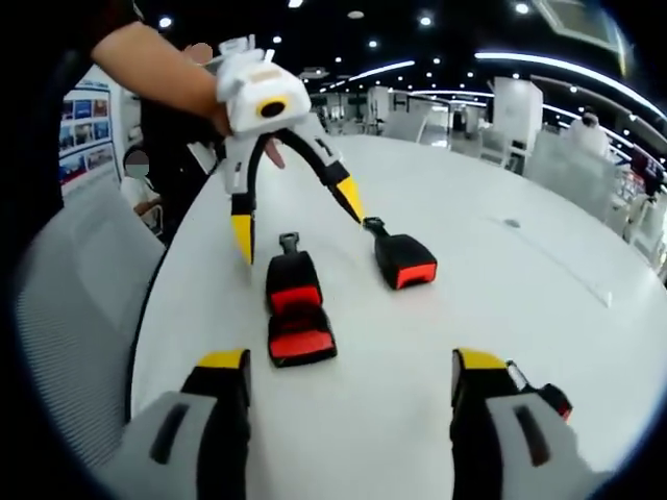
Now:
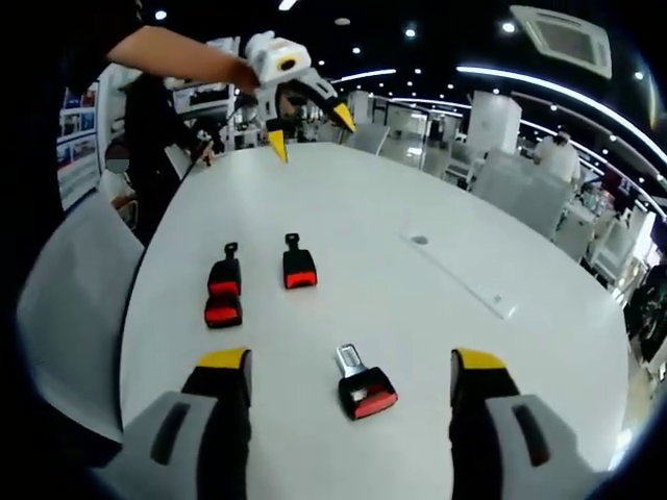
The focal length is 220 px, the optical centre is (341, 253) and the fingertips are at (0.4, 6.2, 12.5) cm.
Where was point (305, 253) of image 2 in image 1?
[410, 240]
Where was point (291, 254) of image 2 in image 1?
[387, 240]
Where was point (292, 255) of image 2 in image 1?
[393, 244]
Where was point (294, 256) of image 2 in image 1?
[399, 245]
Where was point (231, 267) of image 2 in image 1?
[300, 262]
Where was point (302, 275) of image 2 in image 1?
[419, 269]
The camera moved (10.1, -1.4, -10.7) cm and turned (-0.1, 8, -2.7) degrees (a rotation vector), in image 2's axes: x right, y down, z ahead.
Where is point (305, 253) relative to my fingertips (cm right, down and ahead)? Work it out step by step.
Same point in image 1: (410, 240)
Lens distortion: small
With the camera's turn undone = (410, 240) rotated by (0.1, -8, 2.7) degrees = (378, 242)
Parallax in x = 378 - 305 = 73 px
Pixels from centre = 378 - 341 = 37 px
Depth = (focal length * move right - pixels from centre * move ahead) / parallax = (220 * 10.1 - 37 * (-10.7)) / 73 = (2222 - (-395.9)) / 73 = 2617.9 / 73 = 35.9 cm
Right of the camera = (x - centre x) * depth / focal length = (305 - 341) * 35.9 / 220 = -5.9 cm
Down from the camera = (y - centre y) * depth / focal length = (253 - 253) * 35.9 / 220 = 0.0 cm
Offset = (right, down, depth) - fingertips = (-5.9, 0.0, 35.9) - (0.4, 6.2, 12.5) = (-6.3, -6.2, 23.4) cm
Is that point where the fingertips would close? no
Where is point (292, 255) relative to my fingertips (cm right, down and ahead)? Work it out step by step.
Same point in image 1: (393, 244)
Lens distortion: small
With the camera's turn undone = (393, 244) rotated by (0.1, -8, 2.7) degrees = (362, 246)
Parallax in x = 362 - 292 = 70 px
Pixels from centre = 362 - 341 = 21 px
Depth = (focal length * move right - pixels from centre * move ahead) / parallax = (220 * 10.1 - 21 * (-10.7)) / 70 = (2222 - (-224.7)) / 70 = 2446.7 / 70 = 35.0 cm
Right of the camera ≈ -8.0 cm
Down from the camera ≈ 0.3 cm
Offset = (right, down, depth) - fingertips = (-8.0, 0.3, 35.0) - (0.4, 6.2, 12.5) = (-8.4, -5.9, 22.5) cm
Is that point where the fingertips would close? no
